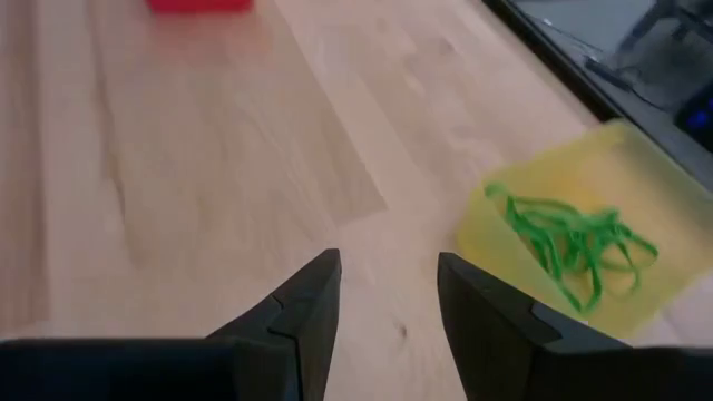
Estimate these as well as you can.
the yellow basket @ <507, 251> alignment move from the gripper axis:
8.6 cm to the right and 5.7 cm down
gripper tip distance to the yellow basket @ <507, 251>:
15.5 cm
